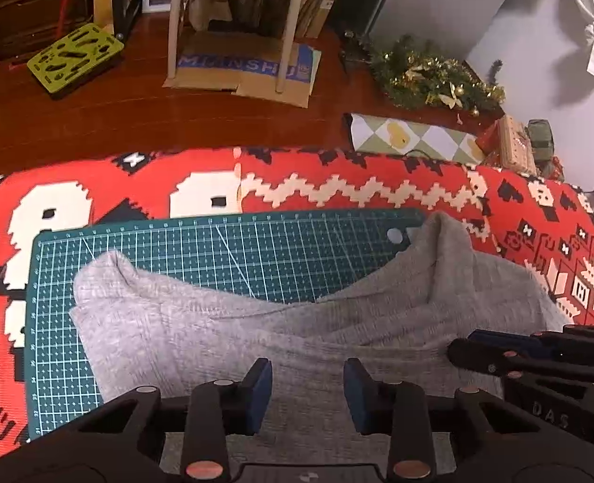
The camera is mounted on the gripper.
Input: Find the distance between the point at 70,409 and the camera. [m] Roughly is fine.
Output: about 0.15 meters
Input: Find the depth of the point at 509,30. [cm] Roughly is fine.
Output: about 112 centimeters
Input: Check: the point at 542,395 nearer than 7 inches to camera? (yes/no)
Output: yes
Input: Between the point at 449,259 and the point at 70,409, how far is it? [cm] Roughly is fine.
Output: about 27 centimeters
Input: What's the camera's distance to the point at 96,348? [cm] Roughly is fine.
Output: about 16 centimeters
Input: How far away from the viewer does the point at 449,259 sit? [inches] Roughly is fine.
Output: about 10 inches
